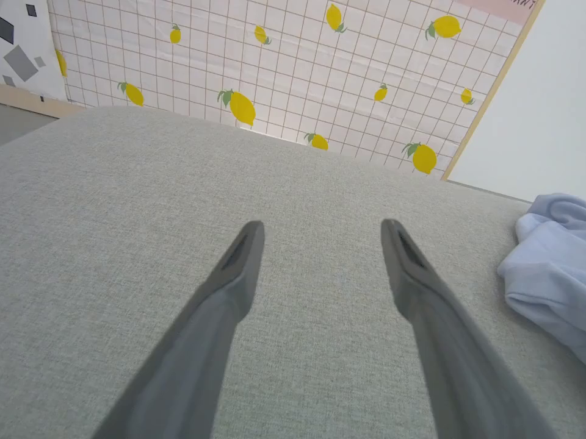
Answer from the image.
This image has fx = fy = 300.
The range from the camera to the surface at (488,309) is 9.1 inches.
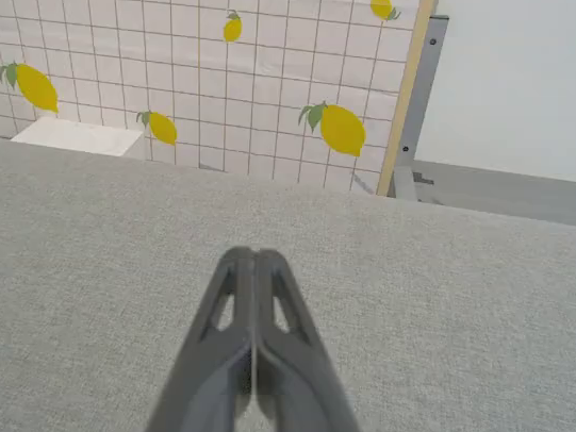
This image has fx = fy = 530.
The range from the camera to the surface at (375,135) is 36.2 inches.
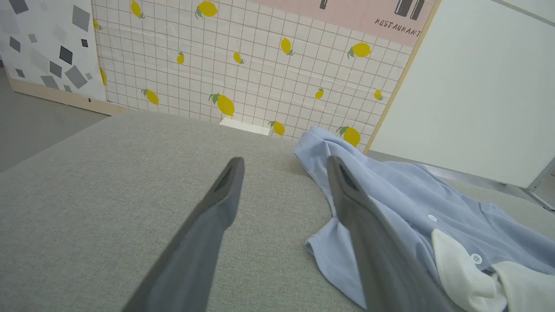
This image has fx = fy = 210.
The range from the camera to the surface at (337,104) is 35.1 inches.
